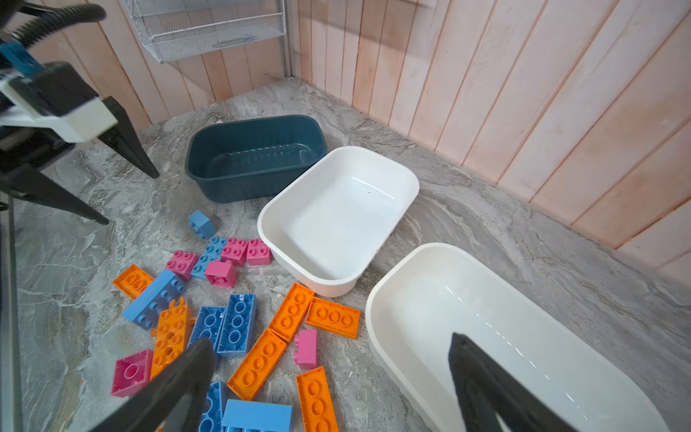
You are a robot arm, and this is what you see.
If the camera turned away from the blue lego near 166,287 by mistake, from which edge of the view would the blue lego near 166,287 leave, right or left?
left
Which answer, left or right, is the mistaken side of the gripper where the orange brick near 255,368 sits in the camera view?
right
